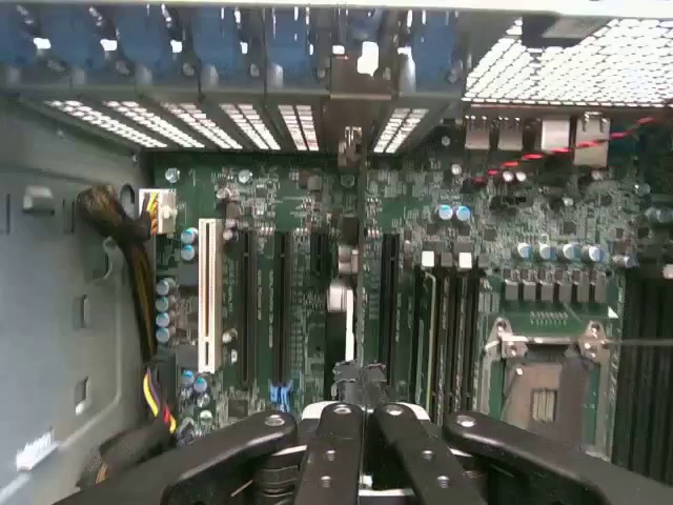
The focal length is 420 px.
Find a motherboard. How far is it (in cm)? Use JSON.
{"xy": [456, 270], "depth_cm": 23.1}
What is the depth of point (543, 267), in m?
0.240
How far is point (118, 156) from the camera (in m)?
0.210
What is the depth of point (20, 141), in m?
0.145
